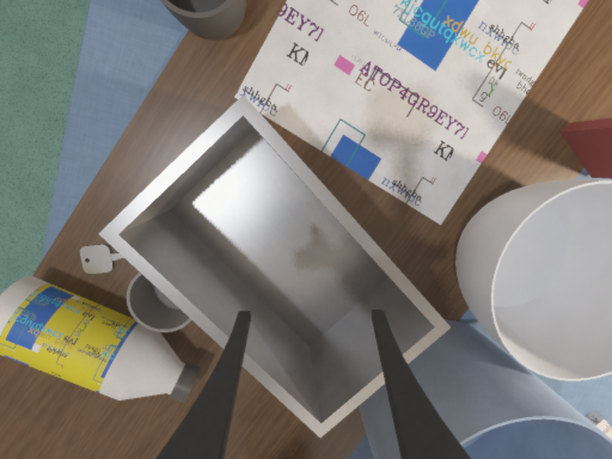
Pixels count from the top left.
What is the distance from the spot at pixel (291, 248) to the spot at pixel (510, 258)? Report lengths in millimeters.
About 205 mm.

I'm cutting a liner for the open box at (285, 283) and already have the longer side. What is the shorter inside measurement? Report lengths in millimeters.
About 97 mm.

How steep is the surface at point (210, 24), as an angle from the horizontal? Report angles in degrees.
About 88 degrees.

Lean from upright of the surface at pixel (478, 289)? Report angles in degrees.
About 2 degrees.

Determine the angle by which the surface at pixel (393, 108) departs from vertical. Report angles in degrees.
About 90 degrees.

